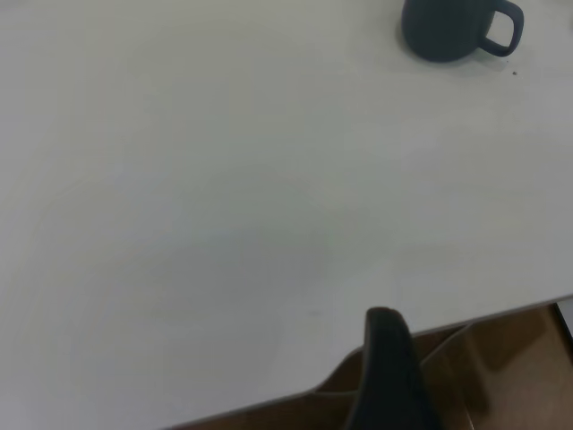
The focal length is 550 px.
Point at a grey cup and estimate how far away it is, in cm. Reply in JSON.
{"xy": [447, 31], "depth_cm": 55.2}
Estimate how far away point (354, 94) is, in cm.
57.6
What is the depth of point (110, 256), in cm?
49.5
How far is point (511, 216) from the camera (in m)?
0.513
